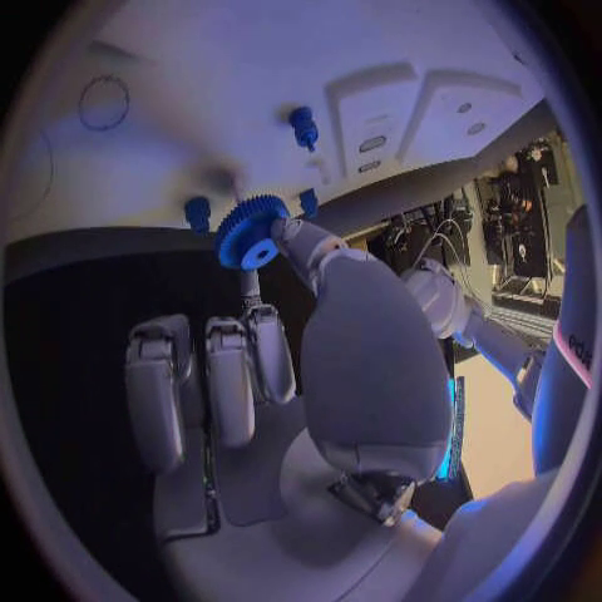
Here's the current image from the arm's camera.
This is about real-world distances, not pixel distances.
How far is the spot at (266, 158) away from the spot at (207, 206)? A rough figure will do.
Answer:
6 centimetres
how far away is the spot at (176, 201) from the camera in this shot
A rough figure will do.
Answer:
10 centimetres
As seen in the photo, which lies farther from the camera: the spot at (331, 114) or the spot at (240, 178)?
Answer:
the spot at (240, 178)
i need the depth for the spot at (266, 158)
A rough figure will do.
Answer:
11 centimetres
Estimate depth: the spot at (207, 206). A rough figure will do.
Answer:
12 centimetres
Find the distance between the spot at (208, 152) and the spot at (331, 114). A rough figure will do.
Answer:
8 centimetres
